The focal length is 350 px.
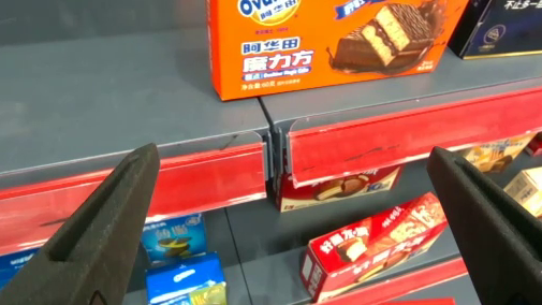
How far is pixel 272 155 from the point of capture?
239 mm

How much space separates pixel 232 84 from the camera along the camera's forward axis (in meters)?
0.24

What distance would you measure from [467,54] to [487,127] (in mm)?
63

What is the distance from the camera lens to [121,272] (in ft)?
0.30

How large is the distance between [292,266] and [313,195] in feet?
0.44

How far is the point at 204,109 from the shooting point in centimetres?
24.2

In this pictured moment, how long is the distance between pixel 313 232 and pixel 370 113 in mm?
414

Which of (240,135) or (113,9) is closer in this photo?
(240,135)

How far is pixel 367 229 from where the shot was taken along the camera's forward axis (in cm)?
51.8

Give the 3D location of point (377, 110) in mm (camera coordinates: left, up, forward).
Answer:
(-76, 30, 250)

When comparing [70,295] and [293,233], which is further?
[293,233]

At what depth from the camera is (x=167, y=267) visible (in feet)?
1.49

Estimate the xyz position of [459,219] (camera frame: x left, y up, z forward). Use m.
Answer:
(-0.057, -0.020, 0.104)

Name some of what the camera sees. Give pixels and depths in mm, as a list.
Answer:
- dark box [541, 11]: 273 mm
- orange biscuit box [305, 33]: 224 mm
- red rail [444, 134]: 272 mm

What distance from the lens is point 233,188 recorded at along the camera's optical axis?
23.6cm

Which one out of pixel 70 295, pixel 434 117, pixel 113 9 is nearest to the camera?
pixel 70 295

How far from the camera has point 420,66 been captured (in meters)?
0.27

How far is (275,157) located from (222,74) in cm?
6.5
